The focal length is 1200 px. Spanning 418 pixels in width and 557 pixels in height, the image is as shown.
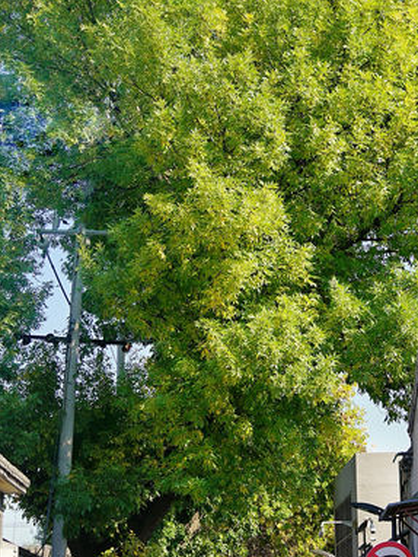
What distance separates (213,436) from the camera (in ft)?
73.4

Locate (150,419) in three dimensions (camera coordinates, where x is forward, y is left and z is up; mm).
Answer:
(22650, 1108, -2669)

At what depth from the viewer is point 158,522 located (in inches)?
1051

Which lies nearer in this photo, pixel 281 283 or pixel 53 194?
pixel 281 283

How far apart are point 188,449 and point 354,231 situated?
5.12 metres

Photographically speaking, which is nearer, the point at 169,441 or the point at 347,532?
the point at 169,441

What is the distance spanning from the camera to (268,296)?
21334 mm

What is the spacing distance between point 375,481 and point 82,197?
14468 millimetres

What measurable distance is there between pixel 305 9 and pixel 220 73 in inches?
90.3

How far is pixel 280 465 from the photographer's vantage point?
23.3m

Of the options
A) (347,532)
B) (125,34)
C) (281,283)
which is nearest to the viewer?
(281,283)

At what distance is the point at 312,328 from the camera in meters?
20.6

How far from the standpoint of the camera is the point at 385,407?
79.6 ft

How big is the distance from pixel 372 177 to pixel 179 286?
4.04 m

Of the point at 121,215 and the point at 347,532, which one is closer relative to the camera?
the point at 121,215

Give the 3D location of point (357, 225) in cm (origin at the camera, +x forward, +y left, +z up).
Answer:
(2235, -276, 98)

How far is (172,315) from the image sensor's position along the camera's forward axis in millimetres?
21902

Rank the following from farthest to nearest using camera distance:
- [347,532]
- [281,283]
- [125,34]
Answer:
[347,532]
[125,34]
[281,283]

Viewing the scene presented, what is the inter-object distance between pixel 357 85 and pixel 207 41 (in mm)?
3315

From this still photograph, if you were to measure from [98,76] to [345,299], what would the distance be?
9.64 meters

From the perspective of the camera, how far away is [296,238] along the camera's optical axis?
22546mm

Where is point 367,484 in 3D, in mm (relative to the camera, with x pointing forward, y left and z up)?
(36179, -4850, -6284)

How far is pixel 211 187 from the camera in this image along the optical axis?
20.4 metres
